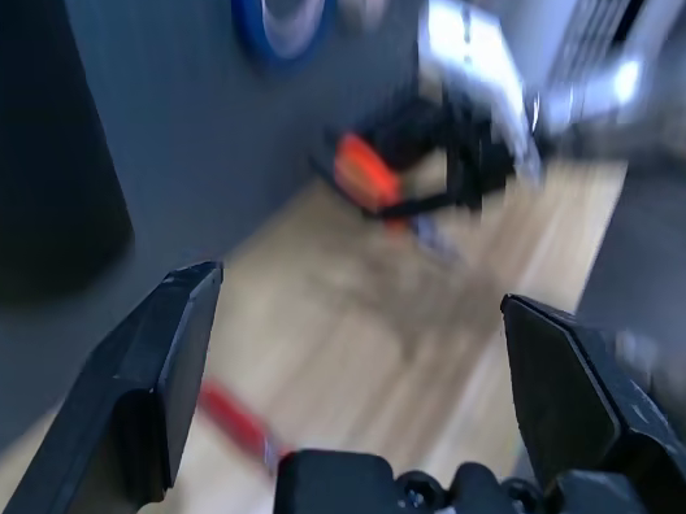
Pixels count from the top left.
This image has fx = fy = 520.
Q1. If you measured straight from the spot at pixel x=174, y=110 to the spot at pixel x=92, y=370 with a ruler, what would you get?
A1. 282 mm

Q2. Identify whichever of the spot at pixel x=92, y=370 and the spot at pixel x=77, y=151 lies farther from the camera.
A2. the spot at pixel x=77, y=151

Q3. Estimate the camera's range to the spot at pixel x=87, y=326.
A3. 327 mm

